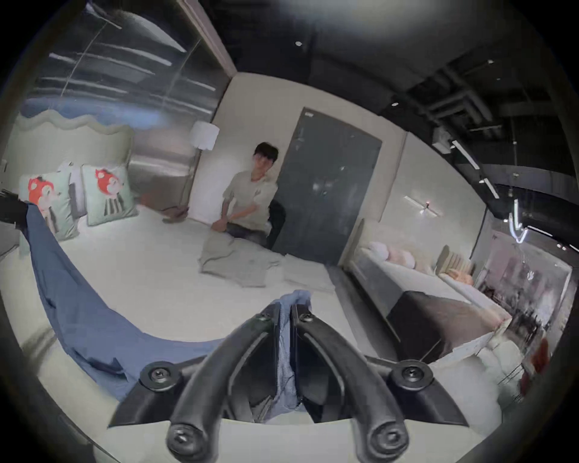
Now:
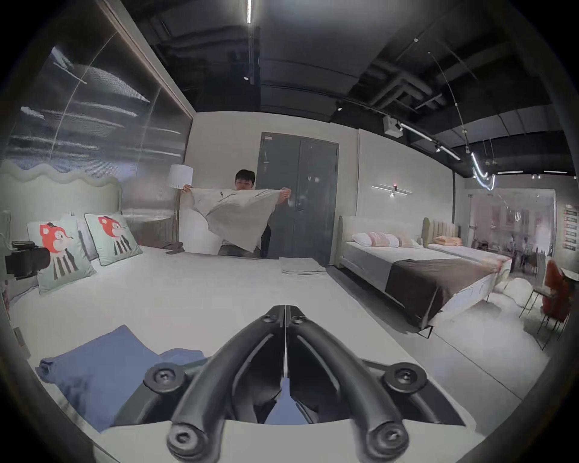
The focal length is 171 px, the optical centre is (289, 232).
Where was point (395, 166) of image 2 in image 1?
[434, 182]
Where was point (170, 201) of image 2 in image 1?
[189, 158]
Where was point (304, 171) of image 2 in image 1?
[338, 159]
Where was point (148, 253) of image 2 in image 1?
[144, 216]
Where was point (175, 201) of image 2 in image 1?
[194, 159]
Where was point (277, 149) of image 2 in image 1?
[315, 129]
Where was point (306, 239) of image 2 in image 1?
[322, 232]
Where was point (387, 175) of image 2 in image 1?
[423, 189]
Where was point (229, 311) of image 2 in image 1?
[202, 330]
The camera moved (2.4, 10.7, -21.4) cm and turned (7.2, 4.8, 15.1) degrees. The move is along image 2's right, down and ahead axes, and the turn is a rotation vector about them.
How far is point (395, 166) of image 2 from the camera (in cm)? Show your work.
Match in image 1: (434, 182)
Lens distortion: too large to triangulate
Estimated depth: about 307.4 cm
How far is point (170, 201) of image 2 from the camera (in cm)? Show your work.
Match in image 1: (189, 158)
Lens distortion: too large to triangulate
Estimated depth: about 228.7 cm
